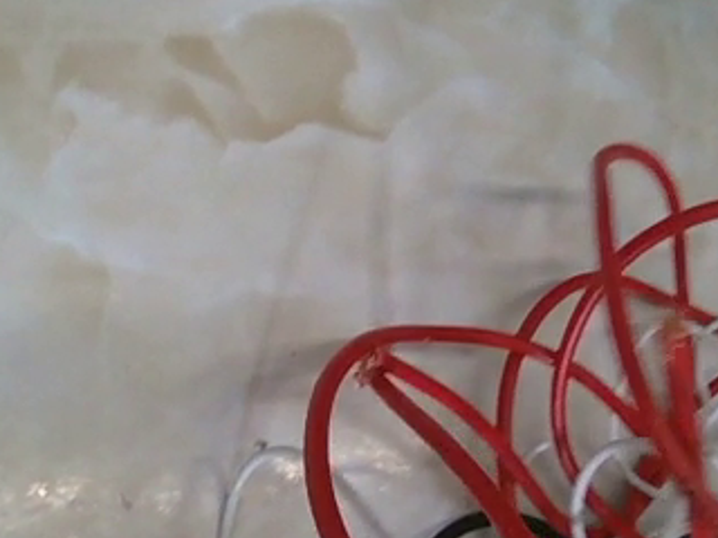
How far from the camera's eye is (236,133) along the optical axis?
0.165 m

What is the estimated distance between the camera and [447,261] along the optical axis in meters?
0.183

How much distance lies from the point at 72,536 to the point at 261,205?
0.219 feet

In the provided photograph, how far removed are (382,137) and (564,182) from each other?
49mm

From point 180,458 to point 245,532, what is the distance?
0.017m

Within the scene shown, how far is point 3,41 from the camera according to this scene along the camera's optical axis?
147 millimetres

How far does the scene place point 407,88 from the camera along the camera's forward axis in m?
0.188

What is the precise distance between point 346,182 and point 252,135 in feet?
0.068

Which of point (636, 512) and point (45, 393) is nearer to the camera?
point (45, 393)

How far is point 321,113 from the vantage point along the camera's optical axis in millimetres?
176

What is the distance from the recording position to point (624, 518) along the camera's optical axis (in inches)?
7.11

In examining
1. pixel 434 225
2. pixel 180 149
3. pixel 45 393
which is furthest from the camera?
pixel 434 225

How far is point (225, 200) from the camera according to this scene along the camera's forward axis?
0.526 feet

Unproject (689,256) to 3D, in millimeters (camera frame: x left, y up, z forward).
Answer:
(-81, 3, 218)

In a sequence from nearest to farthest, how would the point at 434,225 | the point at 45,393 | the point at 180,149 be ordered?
1. the point at 45,393
2. the point at 180,149
3. the point at 434,225

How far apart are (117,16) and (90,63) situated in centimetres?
1.1

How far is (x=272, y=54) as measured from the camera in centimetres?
17.3

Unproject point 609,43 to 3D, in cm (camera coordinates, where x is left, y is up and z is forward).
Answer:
(-6.2, 5.5, 22.5)

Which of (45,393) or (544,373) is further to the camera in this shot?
(544,373)

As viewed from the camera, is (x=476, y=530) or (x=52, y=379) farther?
(x=476, y=530)

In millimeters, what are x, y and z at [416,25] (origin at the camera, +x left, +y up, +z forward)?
(-12, 51, 194)

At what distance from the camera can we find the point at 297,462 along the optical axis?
155 millimetres

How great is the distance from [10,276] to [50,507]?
0.036 meters
